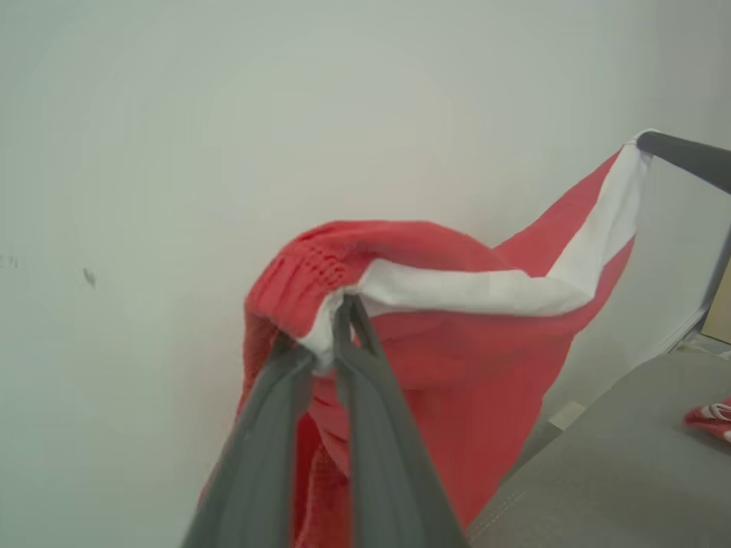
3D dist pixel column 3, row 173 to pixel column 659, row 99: 767 mm
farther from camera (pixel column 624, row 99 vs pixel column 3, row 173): pixel column 624, row 99
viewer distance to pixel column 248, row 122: 217 mm
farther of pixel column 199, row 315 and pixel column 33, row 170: pixel column 199, row 315
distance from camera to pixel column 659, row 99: 583 mm
